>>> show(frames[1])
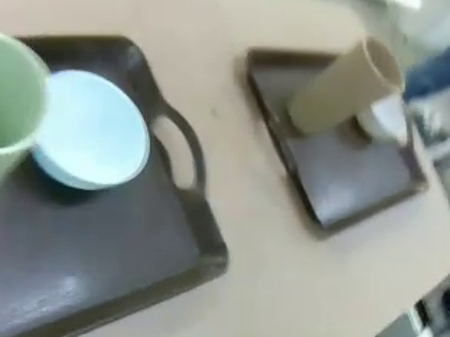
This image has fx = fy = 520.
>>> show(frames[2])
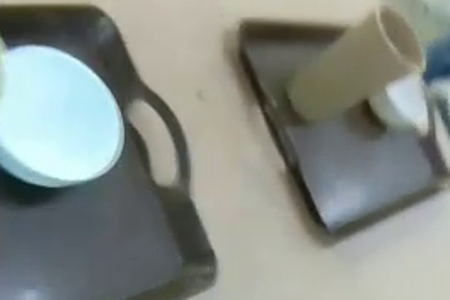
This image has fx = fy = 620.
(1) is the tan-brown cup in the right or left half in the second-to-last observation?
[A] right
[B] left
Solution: A
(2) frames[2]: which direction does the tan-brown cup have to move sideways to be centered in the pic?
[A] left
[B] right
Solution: A
